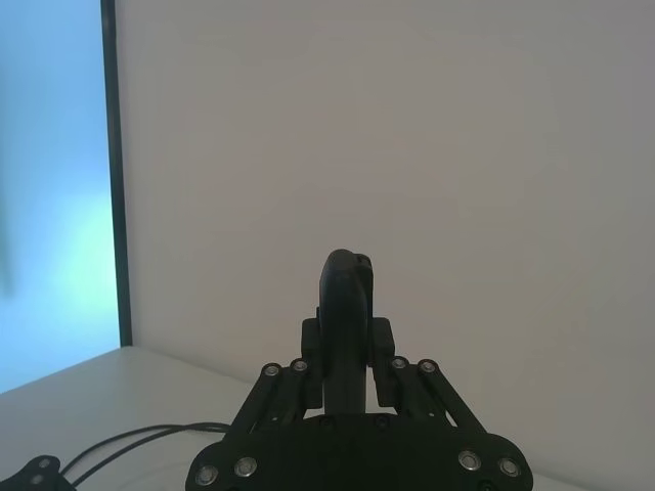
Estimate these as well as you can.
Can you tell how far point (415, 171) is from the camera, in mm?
around 516 millimeters
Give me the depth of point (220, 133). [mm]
around 633 millimeters
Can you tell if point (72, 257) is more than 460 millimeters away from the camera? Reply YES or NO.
YES
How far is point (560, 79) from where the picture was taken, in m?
around 0.431 meters
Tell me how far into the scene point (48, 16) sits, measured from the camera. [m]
around 0.763 meters
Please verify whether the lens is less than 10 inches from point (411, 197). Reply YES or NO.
NO
